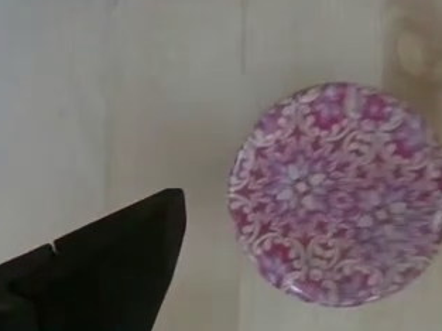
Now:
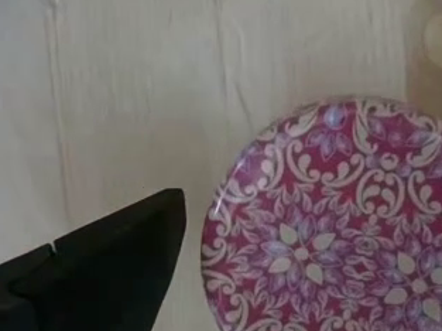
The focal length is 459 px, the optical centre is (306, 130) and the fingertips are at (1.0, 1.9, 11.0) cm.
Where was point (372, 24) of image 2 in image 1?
[359, 35]
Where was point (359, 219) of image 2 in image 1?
[343, 165]
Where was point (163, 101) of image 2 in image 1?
[197, 87]
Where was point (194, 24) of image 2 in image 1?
[224, 24]
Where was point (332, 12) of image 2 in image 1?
[329, 24]
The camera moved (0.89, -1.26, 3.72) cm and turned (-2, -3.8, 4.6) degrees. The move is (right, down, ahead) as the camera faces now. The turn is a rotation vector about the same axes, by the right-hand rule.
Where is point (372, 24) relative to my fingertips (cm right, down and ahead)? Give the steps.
In image 1: (359, 35)
Lens distortion: small
Without the rotation = (359, 35) rotated by (2, 3.8, -4.6) degrees = (382, 12)
Shift in y = 12 - 24 = -12 px
Pixels from centre = 12 - 130 = -118 px
Depth = (focal length × move down - pixels from centre × move ahead) / shift = (459 × (-1.26) - (-118) × 3.72) / (-12) = (-578.34 - (-438.96)) / (-12) = -139.38 / (-12) = 11.6 cm
Right of the camera = (x - centre x) × depth / focal length = (372 - 306) × 11.6 / 459 = 1.7 cm
Down from the camera = (y - centre y) × depth / focal length = (24 - 130) × 11.6 / 459 = -2.7 cm
Offset = (right, down, depth) - fingertips = (1.7, -2.7, 11.6) - (1.0, 1.9, 11.0) = (0.7, -4.6, 0.6) cm
Would closing now pinch that exact spot? no
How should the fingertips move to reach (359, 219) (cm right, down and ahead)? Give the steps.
In image 1: (343, 165)
Lens distortion: small
Without the rotation = (343, 165) rotated by (2, 3.8, -4.6) degrees = (376, 145)
Shift in y = 145 - 219 = -74 px
Pixels from centre = 145 - 130 = 15 px
Depth = (focal length × move down - pixels from centre × move ahead) / shift = (459 × (-1.26) - 15 × 3.72) / (-74) = (-578.34 - 55.8) / (-74) = -634.14 / (-74) = 8.6 cm
Right of the camera = (x - centre x) × depth / focal length = (359 - 306) × 8.6 / 459 = 1.0 cm
Down from the camera = (y - centre y) × depth / focal length = (219 - 130) × 8.6 / 459 = 1.7 cm
Offset = (right, down, depth) - fingertips = (1.0, 1.7, 8.6) - (1.0, 1.9, 11.0) = (0.0, -0.2, -2.4) cm
Would closing now pinch that exact spot? maybe
